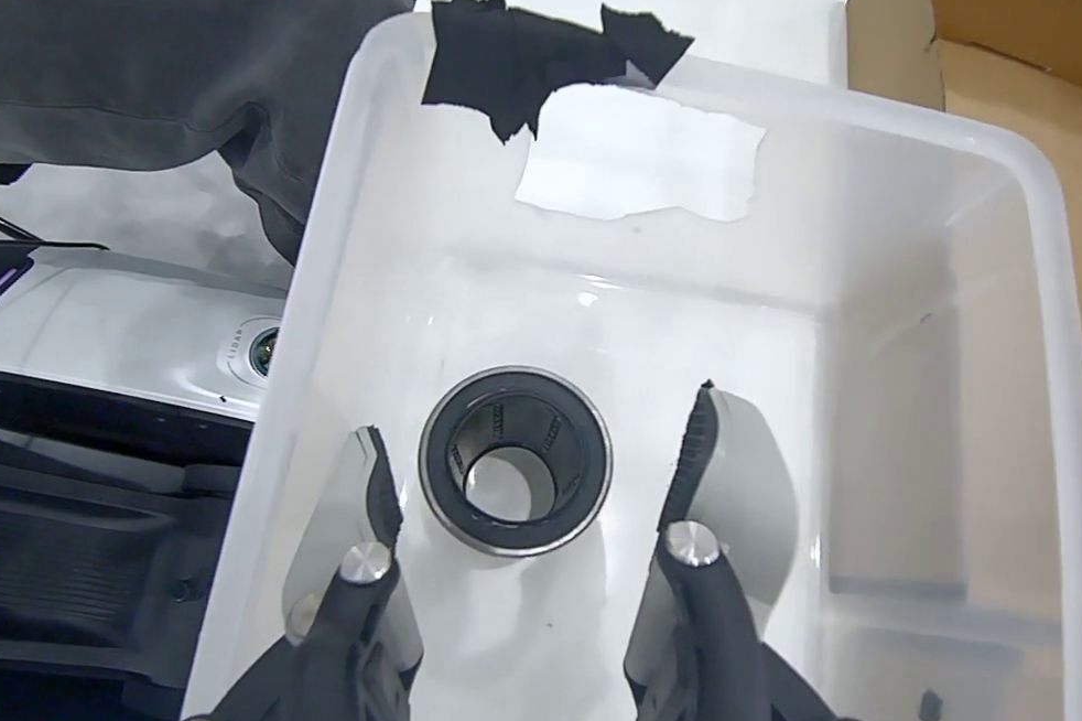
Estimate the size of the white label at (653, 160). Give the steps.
True size: about 7.0 cm
Edges: (537, 139), (753, 179)
Size in pixels = sqrt((753 - 537)^2 + (179 - 139)^2) = 220 px
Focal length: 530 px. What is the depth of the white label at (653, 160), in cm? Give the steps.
Depth = focal length * true size / size in pixels = 530 * 7.0 / 220 = 16.9 cm
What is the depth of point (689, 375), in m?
0.222
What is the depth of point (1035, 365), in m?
0.131
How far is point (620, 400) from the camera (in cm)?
21.8
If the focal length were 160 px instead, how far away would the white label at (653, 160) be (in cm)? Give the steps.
Depth = focal length * true size / size in pixels = 160 * 7.0 / 220 = 5.1 cm
